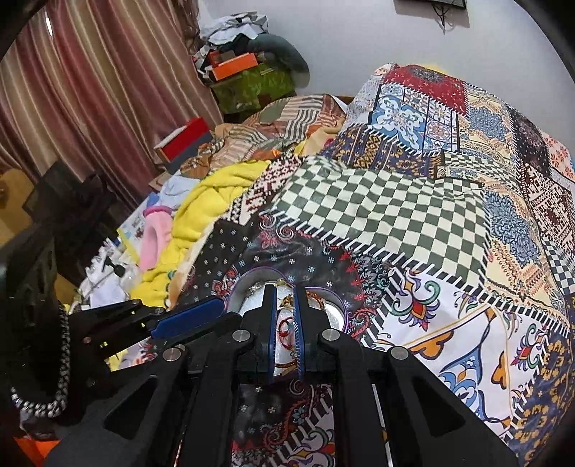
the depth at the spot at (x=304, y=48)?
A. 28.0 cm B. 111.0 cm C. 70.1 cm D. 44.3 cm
B. 111.0 cm

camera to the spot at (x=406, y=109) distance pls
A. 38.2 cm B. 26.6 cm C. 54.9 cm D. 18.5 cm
A. 38.2 cm

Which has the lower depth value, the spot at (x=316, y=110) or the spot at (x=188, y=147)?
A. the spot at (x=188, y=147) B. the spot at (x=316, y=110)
B. the spot at (x=316, y=110)

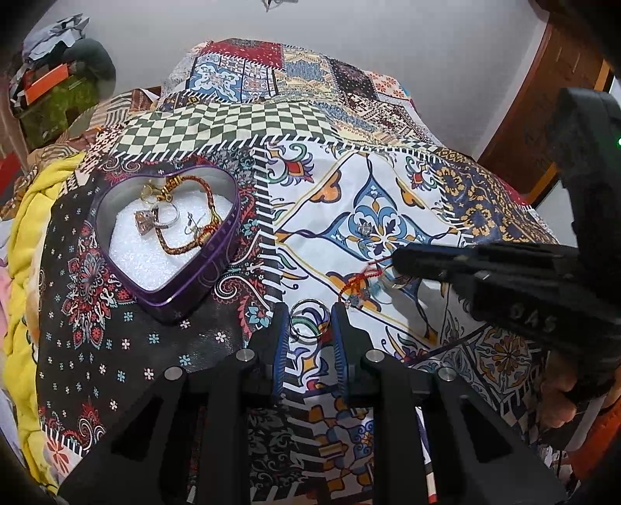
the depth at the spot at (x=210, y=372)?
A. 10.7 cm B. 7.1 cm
B. 7.1 cm

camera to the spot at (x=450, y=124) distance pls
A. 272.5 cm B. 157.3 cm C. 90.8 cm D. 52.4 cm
B. 157.3 cm

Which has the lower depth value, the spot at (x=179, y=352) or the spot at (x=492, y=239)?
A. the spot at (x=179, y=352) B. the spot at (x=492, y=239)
A. the spot at (x=179, y=352)

